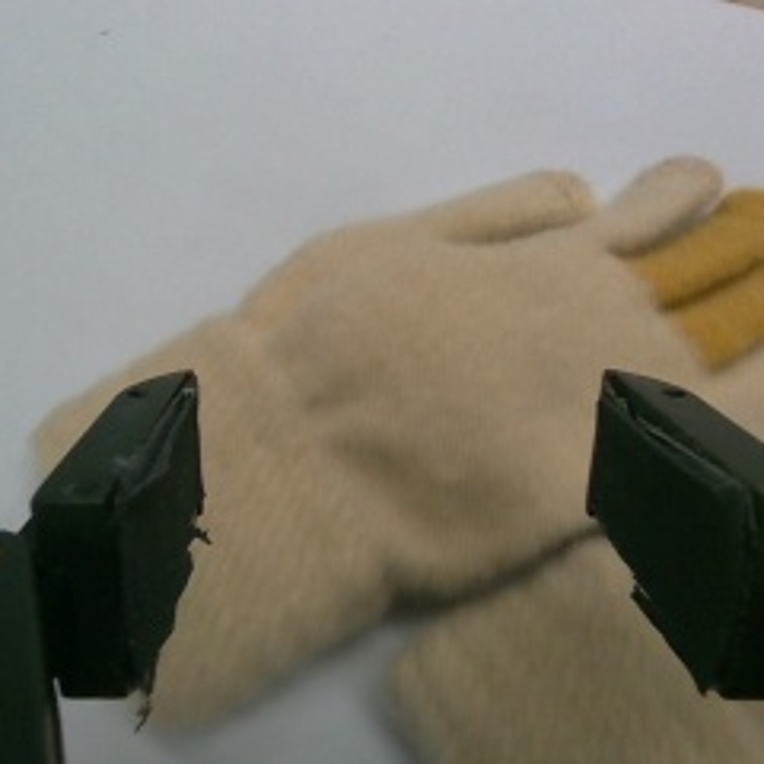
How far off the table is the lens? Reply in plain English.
The camera is at 14.6 centimeters.
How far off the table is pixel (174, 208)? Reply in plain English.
It's 0.0 centimeters up.
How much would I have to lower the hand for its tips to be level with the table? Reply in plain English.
The tips are 4.8 centimeters up.
